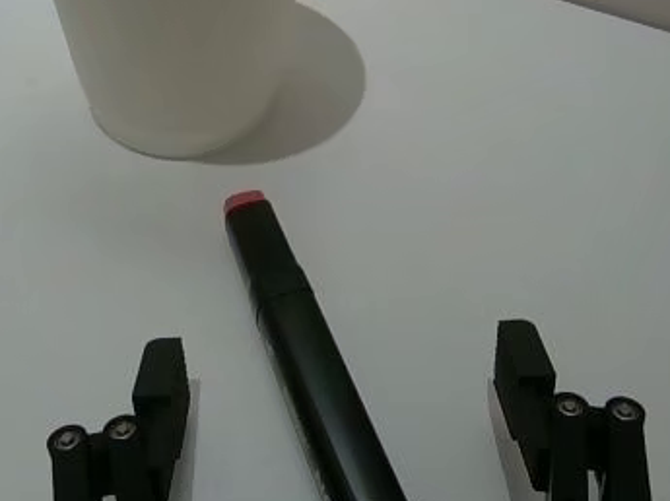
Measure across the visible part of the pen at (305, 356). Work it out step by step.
True size ≈ 1.6 cm
Endpoints: (276, 370), (335, 344)
Size in the image = √((335 - 276)² + (370 - 344)²) = 64 px
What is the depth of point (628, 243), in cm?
23.5
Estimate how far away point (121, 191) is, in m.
0.235
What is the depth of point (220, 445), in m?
0.185
